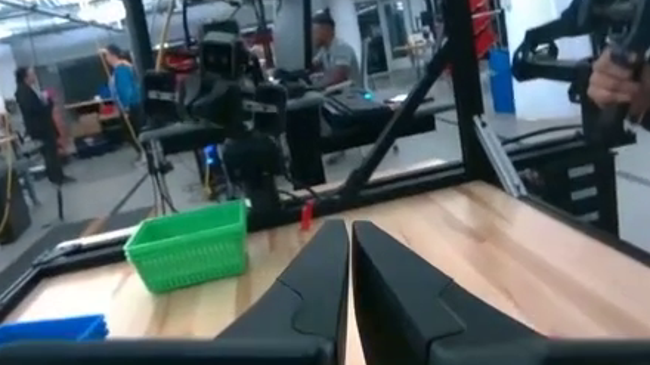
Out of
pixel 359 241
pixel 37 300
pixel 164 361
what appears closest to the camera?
pixel 164 361

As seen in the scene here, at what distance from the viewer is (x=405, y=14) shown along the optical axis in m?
3.688

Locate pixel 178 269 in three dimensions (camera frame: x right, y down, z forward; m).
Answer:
(-0.158, 0.093, 0.511)

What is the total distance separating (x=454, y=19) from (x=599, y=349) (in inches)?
27.86

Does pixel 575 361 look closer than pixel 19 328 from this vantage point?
Yes

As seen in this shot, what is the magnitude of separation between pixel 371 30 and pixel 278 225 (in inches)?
130.85

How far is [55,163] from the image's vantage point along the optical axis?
3837mm

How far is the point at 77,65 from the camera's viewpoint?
12.175ft

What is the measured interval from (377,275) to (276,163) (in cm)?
64.7

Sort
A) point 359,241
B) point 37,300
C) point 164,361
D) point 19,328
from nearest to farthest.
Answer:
point 164,361
point 359,241
point 19,328
point 37,300

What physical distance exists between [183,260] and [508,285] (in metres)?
0.321

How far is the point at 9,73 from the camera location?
11.978 feet

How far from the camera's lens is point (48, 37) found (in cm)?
363.6

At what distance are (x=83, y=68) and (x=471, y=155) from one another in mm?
3826

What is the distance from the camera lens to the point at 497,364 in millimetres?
44

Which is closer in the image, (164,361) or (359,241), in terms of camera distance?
(164,361)

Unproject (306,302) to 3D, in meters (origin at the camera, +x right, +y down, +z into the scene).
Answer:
(-0.003, 0.017, 0.068)

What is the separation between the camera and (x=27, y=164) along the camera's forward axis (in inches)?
148.27

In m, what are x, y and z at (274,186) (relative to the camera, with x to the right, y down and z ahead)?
(-0.077, 0.006, 0.716)

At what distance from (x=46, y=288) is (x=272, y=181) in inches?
12.82

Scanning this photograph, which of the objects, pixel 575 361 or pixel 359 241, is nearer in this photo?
pixel 575 361

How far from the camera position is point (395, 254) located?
8.6 centimetres

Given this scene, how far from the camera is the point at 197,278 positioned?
51.5 centimetres
